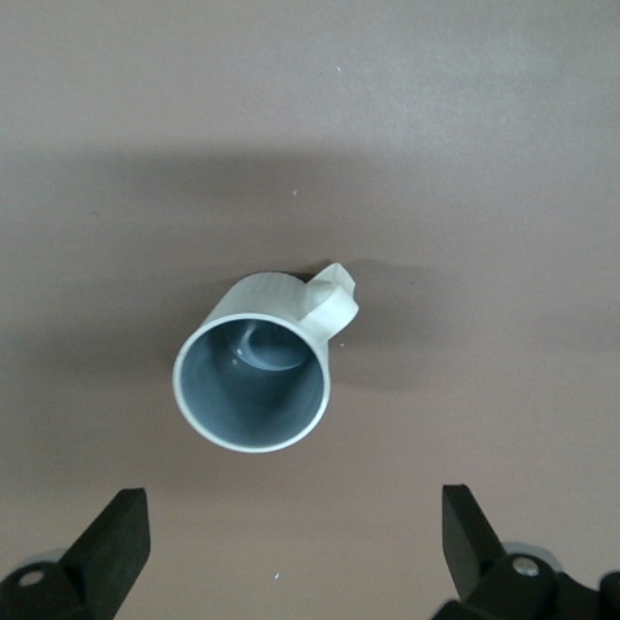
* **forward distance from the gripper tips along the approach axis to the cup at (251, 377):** 0.190 metres
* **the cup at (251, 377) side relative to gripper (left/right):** left
